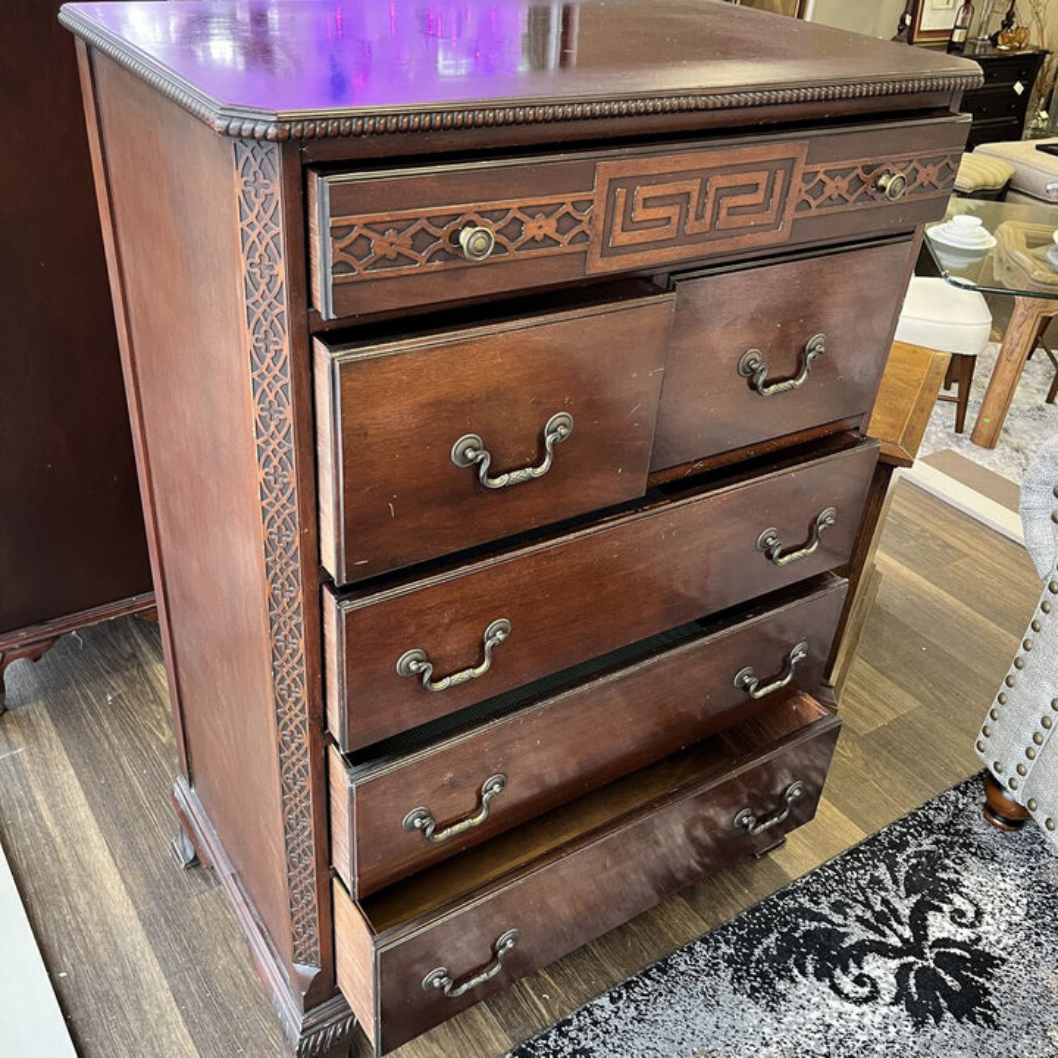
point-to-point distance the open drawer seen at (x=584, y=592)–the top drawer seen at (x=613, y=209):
49 cm
